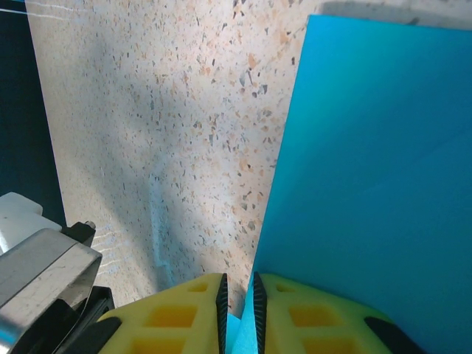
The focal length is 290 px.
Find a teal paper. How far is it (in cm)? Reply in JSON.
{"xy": [367, 221], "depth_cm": 6.2}
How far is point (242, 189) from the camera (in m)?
0.101
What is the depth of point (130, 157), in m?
0.189
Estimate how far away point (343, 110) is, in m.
0.062
